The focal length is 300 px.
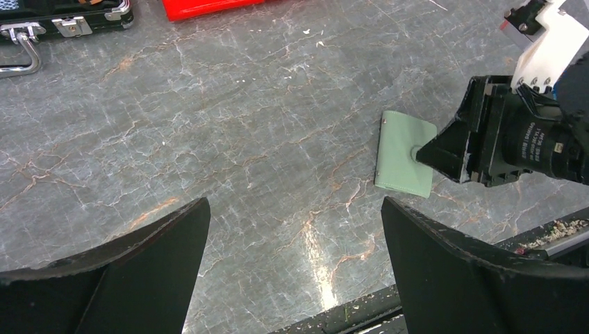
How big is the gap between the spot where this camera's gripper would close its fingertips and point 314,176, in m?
0.223

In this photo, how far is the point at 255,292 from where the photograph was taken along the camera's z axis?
0.327 m

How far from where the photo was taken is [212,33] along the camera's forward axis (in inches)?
14.81

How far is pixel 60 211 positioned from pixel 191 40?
0.777ft

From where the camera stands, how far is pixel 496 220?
0.427m

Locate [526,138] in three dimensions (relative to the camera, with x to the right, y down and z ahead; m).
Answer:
(0.184, -0.024, 0.242)

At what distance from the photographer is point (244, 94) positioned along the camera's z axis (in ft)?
1.213

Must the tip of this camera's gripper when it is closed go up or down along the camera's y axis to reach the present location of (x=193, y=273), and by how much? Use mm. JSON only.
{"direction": "down", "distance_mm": 26}

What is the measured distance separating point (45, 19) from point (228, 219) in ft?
0.886

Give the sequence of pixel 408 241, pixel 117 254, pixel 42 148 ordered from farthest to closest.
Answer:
pixel 42 148 > pixel 408 241 > pixel 117 254

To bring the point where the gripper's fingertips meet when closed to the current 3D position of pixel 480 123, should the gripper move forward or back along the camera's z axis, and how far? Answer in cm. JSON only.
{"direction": "forward", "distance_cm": 11.8}

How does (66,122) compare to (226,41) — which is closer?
(66,122)

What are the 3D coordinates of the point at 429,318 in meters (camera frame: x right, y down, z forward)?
(0.042, 0.049, 0.097)

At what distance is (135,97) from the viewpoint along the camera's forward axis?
0.337m

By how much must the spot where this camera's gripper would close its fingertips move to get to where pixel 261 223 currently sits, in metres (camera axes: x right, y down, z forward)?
(-0.041, 0.044, 0.194)

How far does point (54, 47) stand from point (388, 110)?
1.325 feet

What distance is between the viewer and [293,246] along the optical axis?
34.7cm

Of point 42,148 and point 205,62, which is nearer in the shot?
point 42,148

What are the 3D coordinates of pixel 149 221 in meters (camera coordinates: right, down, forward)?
(-0.158, 0.056, 0.315)

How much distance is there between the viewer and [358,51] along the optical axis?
16.79 inches

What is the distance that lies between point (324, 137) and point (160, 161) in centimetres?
19.5

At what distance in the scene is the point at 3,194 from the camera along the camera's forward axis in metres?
0.287

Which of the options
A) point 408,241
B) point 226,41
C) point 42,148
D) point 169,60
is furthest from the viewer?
point 226,41

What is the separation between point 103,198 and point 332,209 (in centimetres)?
25.1

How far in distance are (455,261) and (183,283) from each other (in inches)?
3.71

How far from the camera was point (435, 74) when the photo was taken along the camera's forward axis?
1.487 ft
